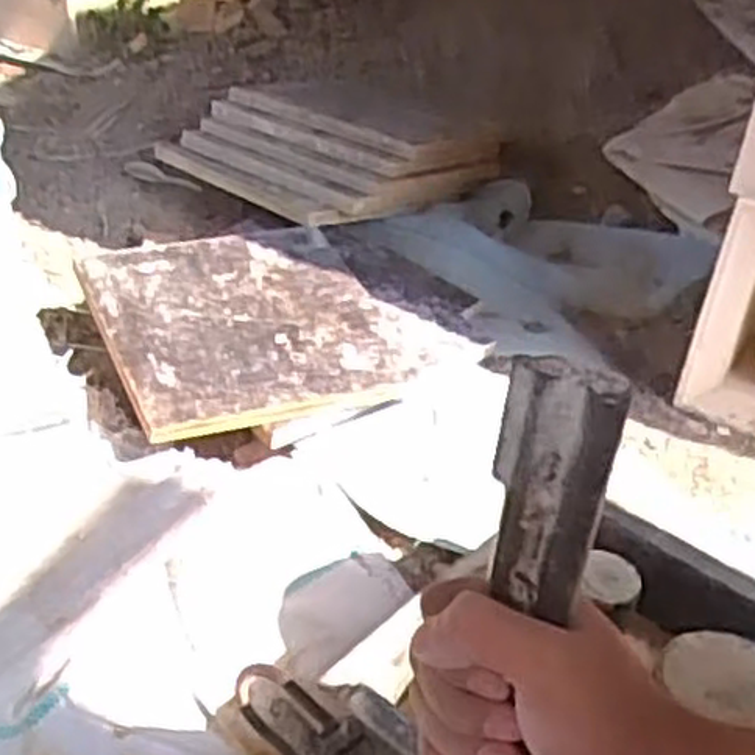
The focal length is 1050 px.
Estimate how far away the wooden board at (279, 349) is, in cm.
95.4
